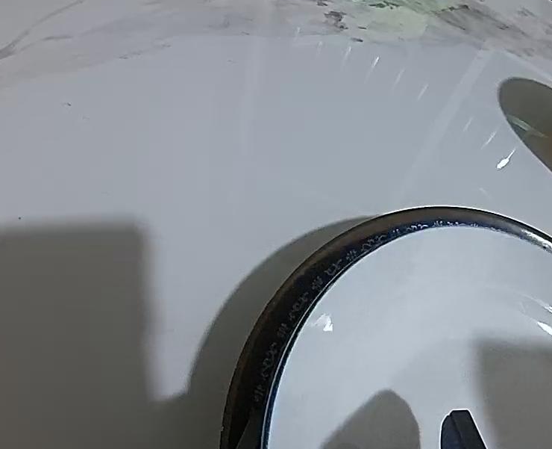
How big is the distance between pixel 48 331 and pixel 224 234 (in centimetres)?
8.0

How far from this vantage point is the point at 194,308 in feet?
0.550

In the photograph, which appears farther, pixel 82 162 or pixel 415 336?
pixel 82 162

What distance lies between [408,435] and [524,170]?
0.187 m

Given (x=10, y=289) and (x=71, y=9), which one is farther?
(x=71, y=9)

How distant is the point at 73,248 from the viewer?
175 mm

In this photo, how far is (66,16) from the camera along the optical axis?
0.887ft

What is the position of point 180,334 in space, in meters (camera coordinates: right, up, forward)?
(-0.035, -0.038, 0.161)

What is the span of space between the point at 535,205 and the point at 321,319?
0.173m

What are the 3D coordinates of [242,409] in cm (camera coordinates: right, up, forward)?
(-1.0, -4.7, 11.1)

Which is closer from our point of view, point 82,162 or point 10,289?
point 10,289

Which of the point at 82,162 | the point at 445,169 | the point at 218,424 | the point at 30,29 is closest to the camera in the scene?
the point at 218,424

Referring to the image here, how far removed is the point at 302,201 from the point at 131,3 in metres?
0.203

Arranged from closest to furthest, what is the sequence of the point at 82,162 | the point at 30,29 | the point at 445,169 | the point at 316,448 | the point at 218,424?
the point at 316,448
the point at 218,424
the point at 82,162
the point at 445,169
the point at 30,29

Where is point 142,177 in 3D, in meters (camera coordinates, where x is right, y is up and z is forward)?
(-0.060, 0.022, 0.199)

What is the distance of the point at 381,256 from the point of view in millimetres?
145

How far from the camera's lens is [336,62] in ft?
0.892

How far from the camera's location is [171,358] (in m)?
0.155

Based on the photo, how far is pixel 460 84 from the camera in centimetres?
28.6

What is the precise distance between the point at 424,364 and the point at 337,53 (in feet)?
0.671

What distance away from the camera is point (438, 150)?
24.1 centimetres

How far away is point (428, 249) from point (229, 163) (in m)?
0.100

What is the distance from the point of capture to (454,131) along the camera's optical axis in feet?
0.833
